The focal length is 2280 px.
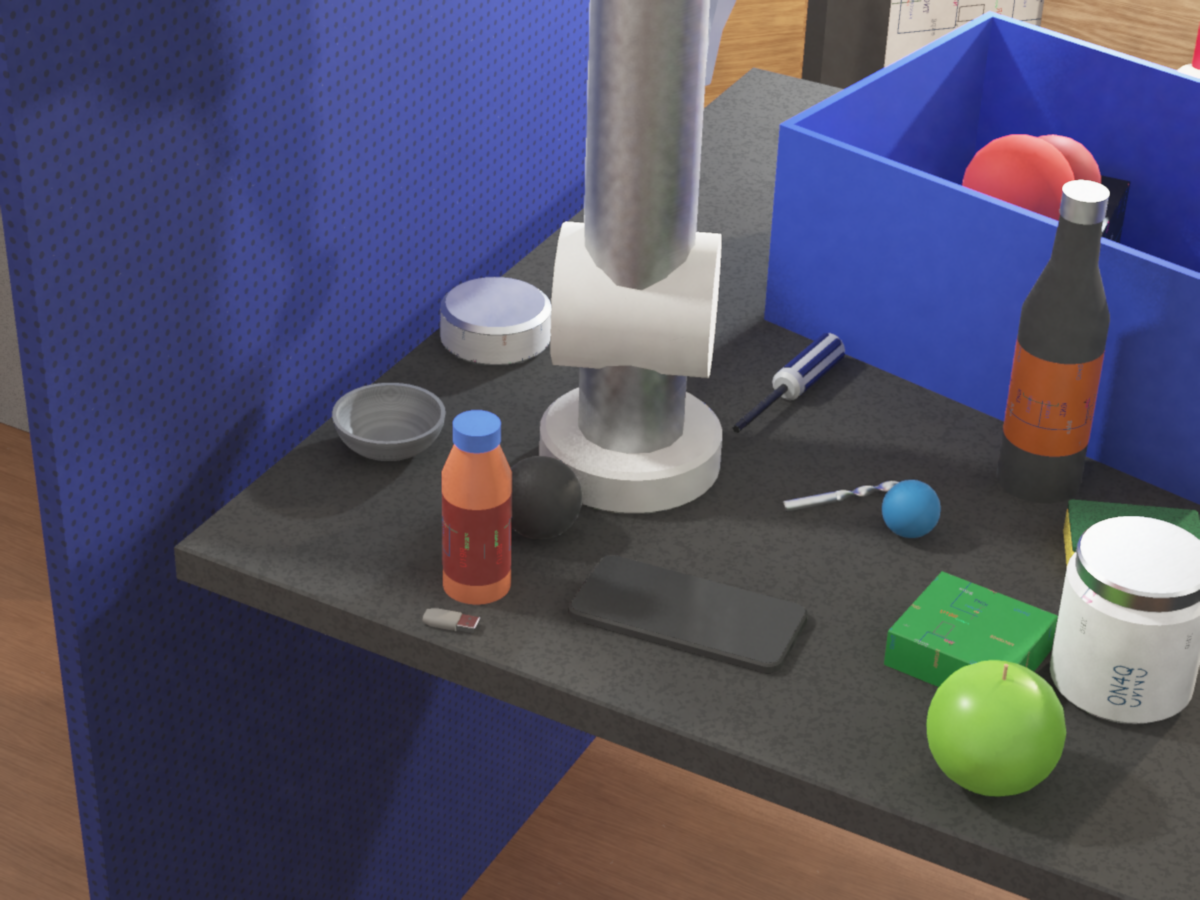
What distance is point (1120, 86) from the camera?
6.088 feet

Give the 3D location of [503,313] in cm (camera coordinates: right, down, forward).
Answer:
(-7.4, -10.4, 174.0)

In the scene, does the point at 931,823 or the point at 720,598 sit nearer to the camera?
the point at 931,823

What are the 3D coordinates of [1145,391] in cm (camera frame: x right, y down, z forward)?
(38.4, -4.1, 160.5)

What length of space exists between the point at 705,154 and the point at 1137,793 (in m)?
0.872

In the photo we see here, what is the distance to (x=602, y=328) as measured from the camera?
4.983 ft

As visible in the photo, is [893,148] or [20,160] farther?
[893,148]

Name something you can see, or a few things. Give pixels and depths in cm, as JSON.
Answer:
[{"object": "plug", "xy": [451, 620], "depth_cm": 146.7}, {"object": "can", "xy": [495, 321], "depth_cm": 173.0}]

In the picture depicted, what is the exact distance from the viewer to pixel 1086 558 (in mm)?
1383

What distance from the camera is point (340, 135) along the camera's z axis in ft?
5.728

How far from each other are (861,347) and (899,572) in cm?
27.5

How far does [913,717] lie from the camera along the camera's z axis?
141.2 cm

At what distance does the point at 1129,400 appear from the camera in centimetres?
161.7

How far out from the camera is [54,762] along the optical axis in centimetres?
255.9

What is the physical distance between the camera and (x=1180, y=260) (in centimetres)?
188.7

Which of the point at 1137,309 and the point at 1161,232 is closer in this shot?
the point at 1137,309

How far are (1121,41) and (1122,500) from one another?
8.931 feet

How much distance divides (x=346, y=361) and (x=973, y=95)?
0.576 metres
